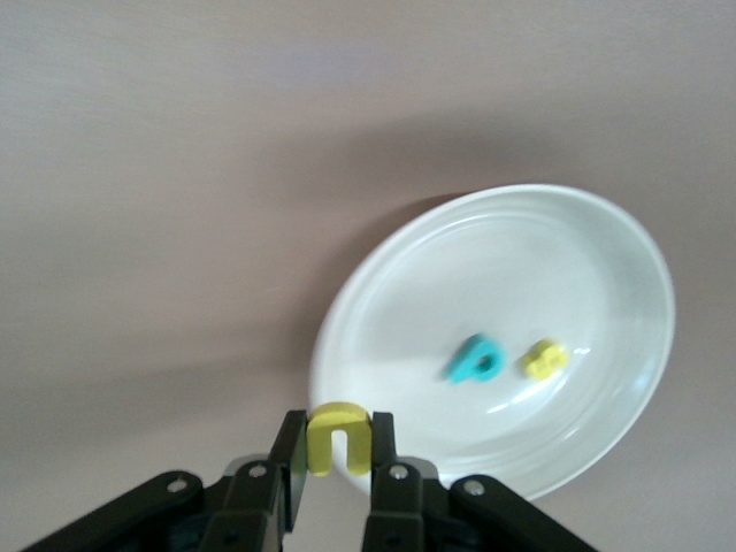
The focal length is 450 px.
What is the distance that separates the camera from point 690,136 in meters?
0.233

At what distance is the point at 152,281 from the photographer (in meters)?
0.216

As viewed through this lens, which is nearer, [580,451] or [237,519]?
[237,519]

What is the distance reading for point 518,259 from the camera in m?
0.236

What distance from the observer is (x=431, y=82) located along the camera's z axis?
0.204 m

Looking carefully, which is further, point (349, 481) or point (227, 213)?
point (349, 481)

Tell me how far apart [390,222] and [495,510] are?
0.148 metres

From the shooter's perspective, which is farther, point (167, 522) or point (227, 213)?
point (227, 213)

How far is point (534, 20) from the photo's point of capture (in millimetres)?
202

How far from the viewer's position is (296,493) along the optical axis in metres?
0.136

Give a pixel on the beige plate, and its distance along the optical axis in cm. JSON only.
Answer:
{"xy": [597, 254], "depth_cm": 23.7}

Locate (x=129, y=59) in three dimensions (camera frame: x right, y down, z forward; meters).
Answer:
(-0.100, -0.091, 0.183)

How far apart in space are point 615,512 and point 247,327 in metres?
0.299

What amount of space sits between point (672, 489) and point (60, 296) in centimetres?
41.4

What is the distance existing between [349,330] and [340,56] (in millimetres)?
128

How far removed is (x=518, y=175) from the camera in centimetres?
22.6

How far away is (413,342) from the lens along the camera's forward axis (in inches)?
9.53

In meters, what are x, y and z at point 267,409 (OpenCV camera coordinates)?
(-0.058, 0.074, 0.250)
